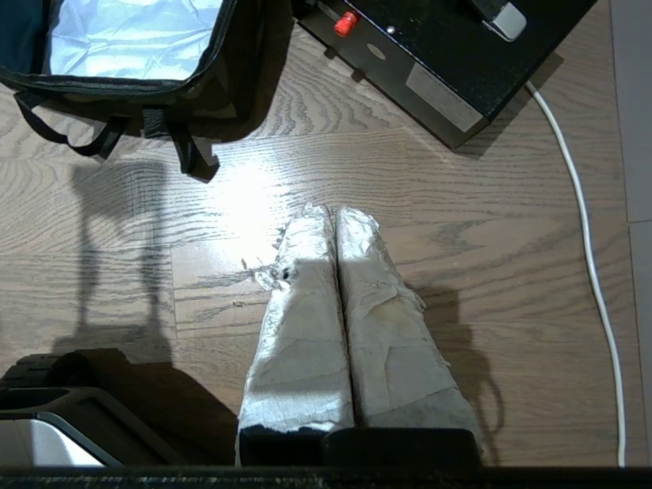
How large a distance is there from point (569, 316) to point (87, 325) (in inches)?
25.65

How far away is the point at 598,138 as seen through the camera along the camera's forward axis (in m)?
0.599

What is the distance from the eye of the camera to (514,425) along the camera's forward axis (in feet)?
1.940

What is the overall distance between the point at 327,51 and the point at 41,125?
1.224 feet

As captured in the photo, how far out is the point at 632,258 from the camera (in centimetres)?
59.6

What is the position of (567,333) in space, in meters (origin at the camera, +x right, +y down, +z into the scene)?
(0.315, 0.117, 0.593)

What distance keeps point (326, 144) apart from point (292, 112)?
6.4 centimetres

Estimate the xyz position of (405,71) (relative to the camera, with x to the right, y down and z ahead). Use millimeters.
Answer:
(87, -191, 491)

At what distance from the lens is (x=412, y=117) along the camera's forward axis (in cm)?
59.9

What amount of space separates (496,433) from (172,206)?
1.745 feet

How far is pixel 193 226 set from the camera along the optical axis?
589mm

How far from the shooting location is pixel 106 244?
585mm

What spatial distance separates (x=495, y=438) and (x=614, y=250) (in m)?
0.292

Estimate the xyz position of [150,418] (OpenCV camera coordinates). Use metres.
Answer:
(-0.243, 0.240, 0.581)

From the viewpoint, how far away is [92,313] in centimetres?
58.2

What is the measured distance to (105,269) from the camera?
584mm

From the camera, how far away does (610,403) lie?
59.6 cm

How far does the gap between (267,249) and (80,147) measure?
0.303 meters
